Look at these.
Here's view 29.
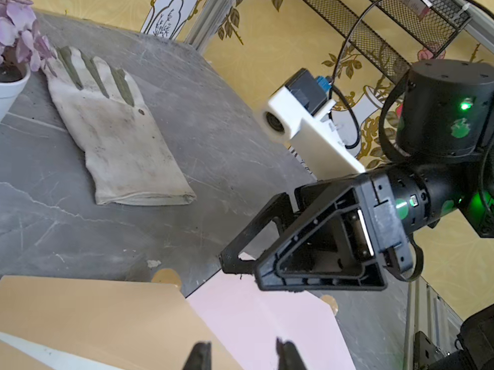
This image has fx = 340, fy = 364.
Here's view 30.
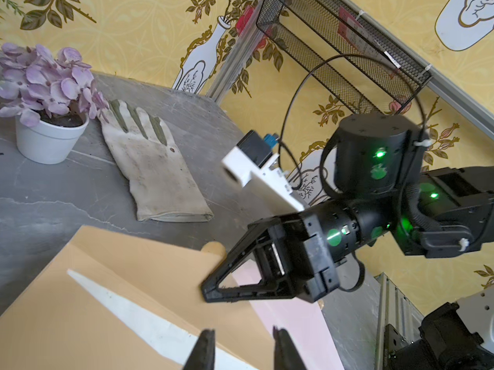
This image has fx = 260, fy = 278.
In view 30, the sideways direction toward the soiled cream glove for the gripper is left.
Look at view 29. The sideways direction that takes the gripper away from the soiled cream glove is right.
